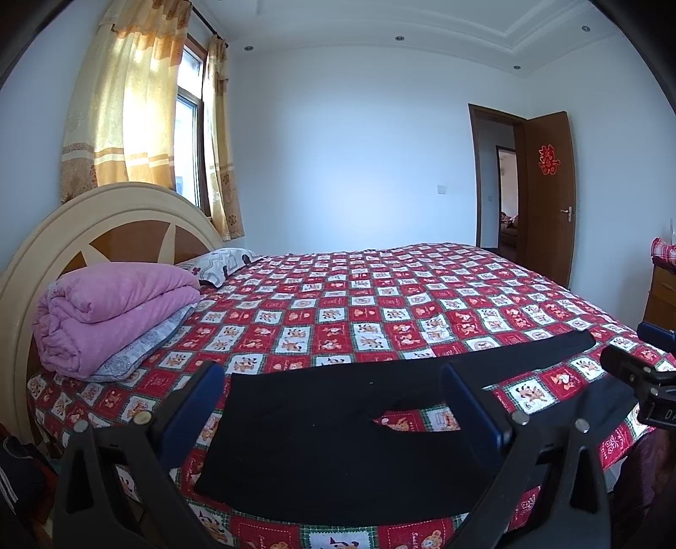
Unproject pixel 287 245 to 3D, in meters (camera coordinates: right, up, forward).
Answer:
(-0.438, 0.435, 2.587)

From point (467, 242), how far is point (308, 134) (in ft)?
6.684

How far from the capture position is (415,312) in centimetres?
77.0

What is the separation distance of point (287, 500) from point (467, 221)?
2912 millimetres

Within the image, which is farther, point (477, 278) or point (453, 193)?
point (453, 193)

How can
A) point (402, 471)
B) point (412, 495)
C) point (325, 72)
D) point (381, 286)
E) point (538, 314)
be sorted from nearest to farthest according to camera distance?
point (412, 495), point (402, 471), point (538, 314), point (381, 286), point (325, 72)

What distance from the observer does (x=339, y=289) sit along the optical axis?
0.992 metres

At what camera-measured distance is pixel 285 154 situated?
2.296 metres

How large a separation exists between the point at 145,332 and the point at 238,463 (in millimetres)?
477

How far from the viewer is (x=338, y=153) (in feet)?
7.540

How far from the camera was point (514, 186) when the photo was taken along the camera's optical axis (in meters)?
3.678

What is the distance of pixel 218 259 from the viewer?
3.924 feet

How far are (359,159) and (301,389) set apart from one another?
2.390 meters

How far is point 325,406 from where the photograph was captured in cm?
40.7

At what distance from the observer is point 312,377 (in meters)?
0.480

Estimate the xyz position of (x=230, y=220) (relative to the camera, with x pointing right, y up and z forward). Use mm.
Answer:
(-796, 541, 1912)

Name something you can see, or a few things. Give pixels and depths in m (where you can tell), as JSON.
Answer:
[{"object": "folded pink blanket", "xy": [110, 313], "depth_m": 0.443}, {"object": "headboard", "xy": [106, 224]}, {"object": "pillow", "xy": [220, 262], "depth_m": 1.192}, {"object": "red checked cartoon quilt", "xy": [380, 304], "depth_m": 0.831}, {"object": "wooden cabinet", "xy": [663, 292]}, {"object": "open door", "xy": [545, 190]}]

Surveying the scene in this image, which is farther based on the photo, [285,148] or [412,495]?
[285,148]
